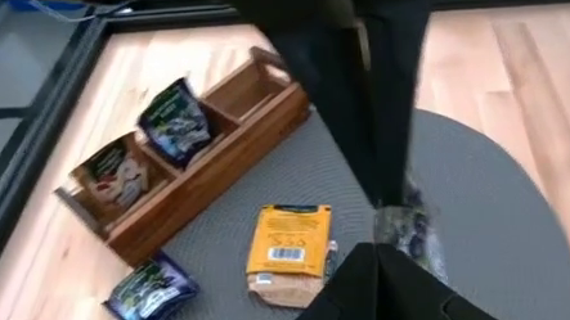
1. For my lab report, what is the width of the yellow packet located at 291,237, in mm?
Looks like 69 mm.
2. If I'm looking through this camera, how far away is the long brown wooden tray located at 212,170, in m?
Depth: 0.388 m.
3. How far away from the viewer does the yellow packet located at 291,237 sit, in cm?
Close to 37.1 cm.
